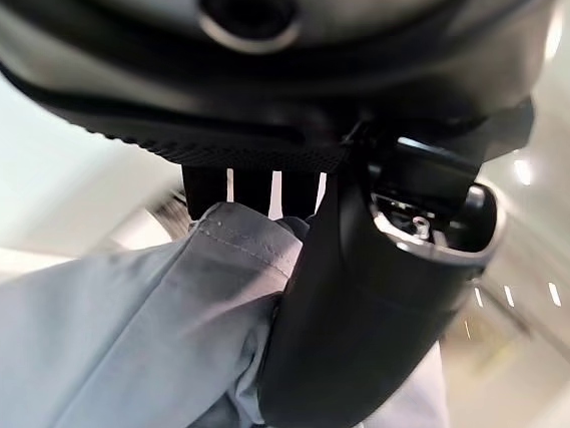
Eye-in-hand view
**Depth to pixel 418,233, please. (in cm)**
6.4 centimeters or so.

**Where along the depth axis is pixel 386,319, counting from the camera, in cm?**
Its depth is about 7.0 centimeters.

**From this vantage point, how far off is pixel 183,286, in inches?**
I'd say 4.0 inches.

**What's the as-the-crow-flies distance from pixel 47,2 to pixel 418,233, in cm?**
7.3 centimeters

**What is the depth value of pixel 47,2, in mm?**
44 millimeters.

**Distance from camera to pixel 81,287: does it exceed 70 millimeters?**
Yep.

